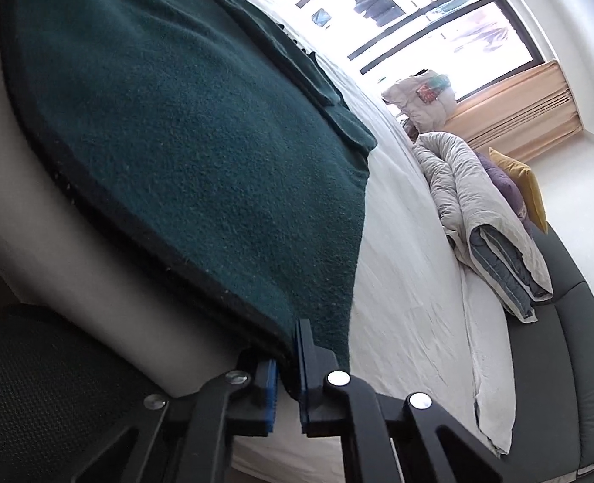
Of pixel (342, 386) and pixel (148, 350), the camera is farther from pixel (148, 350).
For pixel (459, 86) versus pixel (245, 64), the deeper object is pixel (459, 86).
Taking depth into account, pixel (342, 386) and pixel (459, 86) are 355 cm apart.
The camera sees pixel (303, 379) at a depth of 8 cm.
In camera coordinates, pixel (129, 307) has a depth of 10 cm.
